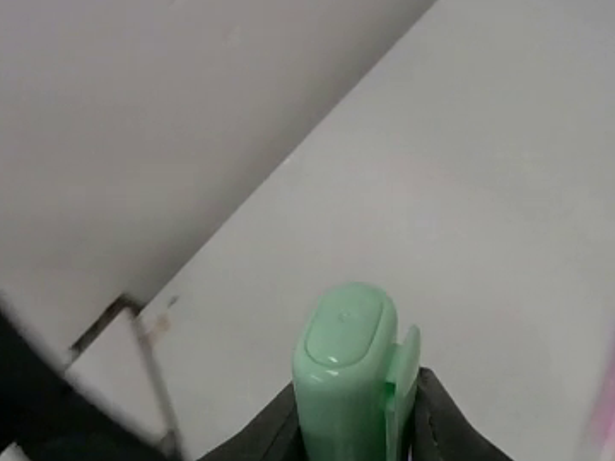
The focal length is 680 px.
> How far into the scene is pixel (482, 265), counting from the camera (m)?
0.479
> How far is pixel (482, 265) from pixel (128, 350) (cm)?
40.2
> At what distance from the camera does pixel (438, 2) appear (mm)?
687
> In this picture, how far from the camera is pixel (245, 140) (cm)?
73.5
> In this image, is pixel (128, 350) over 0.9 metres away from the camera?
no
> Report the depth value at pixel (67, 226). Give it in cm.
71.4
